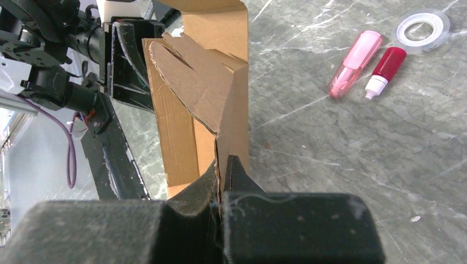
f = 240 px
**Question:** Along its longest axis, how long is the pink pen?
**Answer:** 8.7 centimetres

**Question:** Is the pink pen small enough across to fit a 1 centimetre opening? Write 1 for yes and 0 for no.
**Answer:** 0

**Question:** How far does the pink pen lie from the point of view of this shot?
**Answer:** 27.2 centimetres

